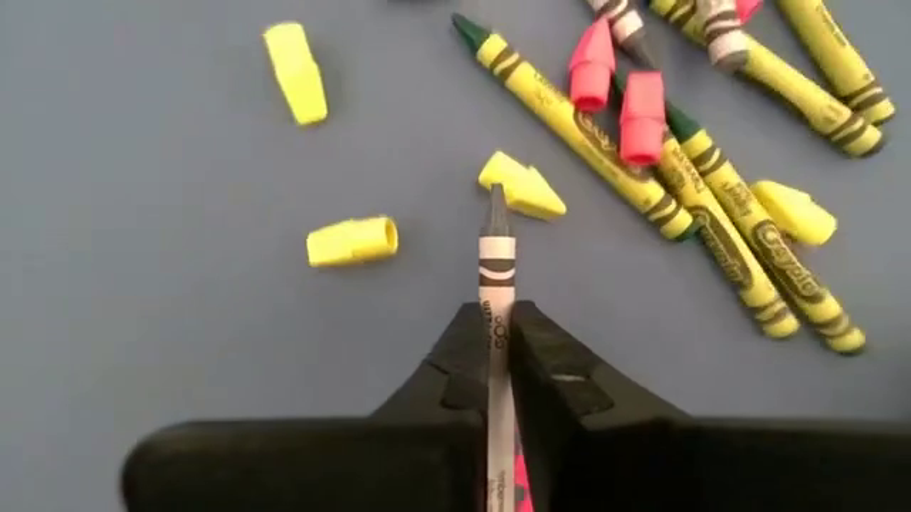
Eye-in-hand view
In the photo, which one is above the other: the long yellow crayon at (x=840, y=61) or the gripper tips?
the long yellow crayon at (x=840, y=61)
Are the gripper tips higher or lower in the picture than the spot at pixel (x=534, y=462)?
higher
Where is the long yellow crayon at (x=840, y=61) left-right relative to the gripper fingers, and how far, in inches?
right 4.0
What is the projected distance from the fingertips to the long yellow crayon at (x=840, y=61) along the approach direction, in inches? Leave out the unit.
2.0
